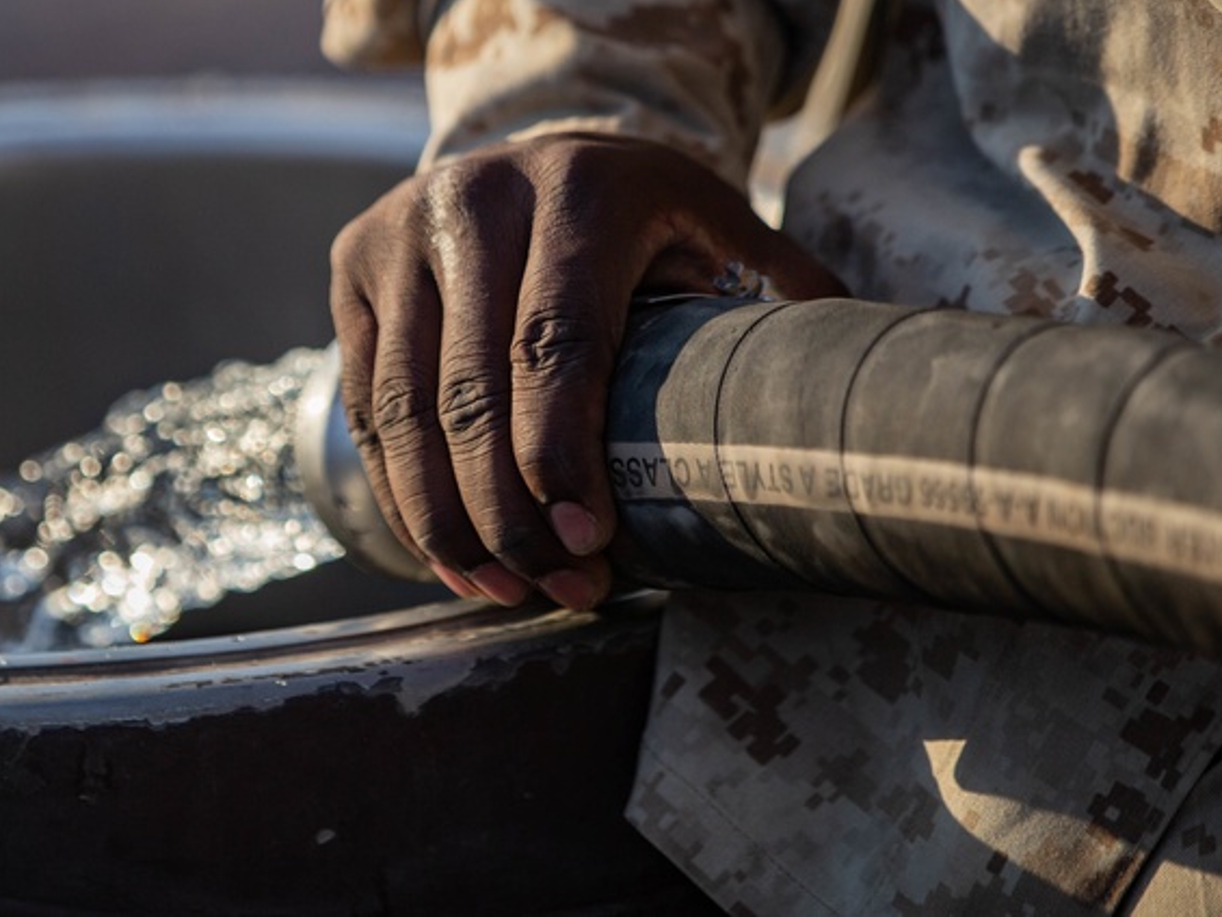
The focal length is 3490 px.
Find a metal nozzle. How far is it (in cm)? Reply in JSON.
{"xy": [344, 479], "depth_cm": 116.8}
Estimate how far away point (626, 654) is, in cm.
109.1
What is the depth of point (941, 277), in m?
1.15
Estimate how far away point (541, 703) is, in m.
1.08
